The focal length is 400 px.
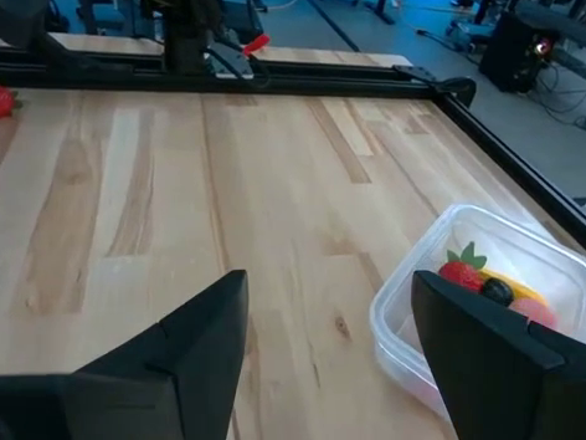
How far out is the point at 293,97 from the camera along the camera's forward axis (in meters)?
0.557

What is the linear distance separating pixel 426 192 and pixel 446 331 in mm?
363

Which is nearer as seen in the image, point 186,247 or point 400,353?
point 400,353

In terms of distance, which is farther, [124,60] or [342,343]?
[124,60]

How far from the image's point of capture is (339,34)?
3477 millimetres

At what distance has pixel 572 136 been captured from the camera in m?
2.718

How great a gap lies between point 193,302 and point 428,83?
2.030 feet

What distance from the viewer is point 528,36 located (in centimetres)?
292.9

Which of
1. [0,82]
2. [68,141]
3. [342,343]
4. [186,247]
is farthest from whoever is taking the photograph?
[0,82]

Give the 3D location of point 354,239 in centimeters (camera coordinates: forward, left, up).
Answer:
(35.8, -5.5, -1.7)

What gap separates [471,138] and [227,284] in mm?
527

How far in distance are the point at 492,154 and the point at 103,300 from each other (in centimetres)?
46.6

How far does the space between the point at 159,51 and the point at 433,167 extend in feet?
1.354

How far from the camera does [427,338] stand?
9.6 centimetres

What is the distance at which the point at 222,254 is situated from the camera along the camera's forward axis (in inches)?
12.70

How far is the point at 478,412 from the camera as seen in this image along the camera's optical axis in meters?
0.076

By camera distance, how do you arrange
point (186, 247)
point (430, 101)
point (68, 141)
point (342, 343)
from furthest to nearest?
1. point (430, 101)
2. point (68, 141)
3. point (186, 247)
4. point (342, 343)

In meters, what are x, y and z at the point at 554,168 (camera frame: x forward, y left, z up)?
(2.334, -1.547, 0.305)

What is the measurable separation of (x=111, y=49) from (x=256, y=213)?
38.3cm

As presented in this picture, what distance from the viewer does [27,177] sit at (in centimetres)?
35.9

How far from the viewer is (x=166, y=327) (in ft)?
0.236

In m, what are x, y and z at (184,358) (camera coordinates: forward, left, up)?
(0.062, 0.017, -0.021)
